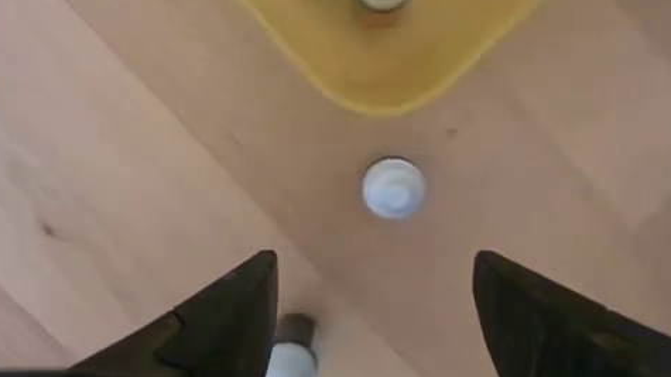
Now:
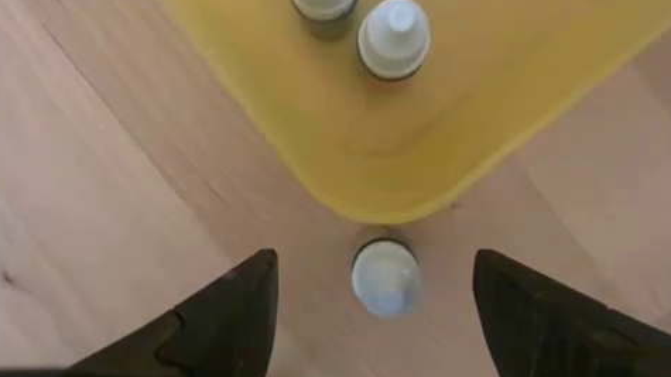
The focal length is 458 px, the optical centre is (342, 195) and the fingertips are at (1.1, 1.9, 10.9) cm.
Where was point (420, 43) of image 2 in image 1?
out of view
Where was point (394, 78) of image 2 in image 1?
[389, 8]
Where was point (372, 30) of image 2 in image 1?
out of view
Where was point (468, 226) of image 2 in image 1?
[464, 147]
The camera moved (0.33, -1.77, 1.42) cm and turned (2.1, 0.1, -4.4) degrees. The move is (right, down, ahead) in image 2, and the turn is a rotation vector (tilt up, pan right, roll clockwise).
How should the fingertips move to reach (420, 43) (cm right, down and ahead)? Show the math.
Match in image 1: out of view, so can't triangulate
Depth ≈ 10.5 cm
Right of the camera = (x - centre x) × depth / focal length = (420 - 342) × 10.5 / 458 = 1.8 cm
Down from the camera = (y - centre y) × depth / focal length = (43 - 195) × 10.5 / 458 = -3.5 cm
Offset = (right, down, depth) - fingertips = (1.8, -3.5, 10.5) - (1.1, 1.9, 10.9) = (0.7, -5.4, -0.4) cm
If I closed now, would that point be between the fingertips? no
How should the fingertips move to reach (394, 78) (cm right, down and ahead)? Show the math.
Match in image 1: (389, 8)
Lens distortion: small
With the camera's turn undone = (389, 8) rotated by (-2.1, -0.1, 4.4) degrees = (401, 31)
Disparity in y = 31 - 78 = -47 px
Pixels from centre = 31 - 195 = -164 px
Depth = (focal length × move down - pixels from centre × move ahead) / disparity = (458 × (-1.77) - (-164) × 1.42) / (-47) = (-810.66 - (-232.88)) / (-47) = -577.78 / (-47) = 12.3 cm
Right of the camera = (x - centre x) × depth / focal length = (394 - 342) × 12.3 / 458 = 1.4 cm
Down from the camera = (y - centre y) × depth / focal length = (78 - 195) × 12.3 / 458 = -3.1 cm
Offset = (right, down, depth) - fingertips = (1.4, -3.1, 12.3) - (1.1, 1.9, 10.9) = (0.3, -5.0, 1.4) cm
If I closed now, would that point be between the fingertips? no
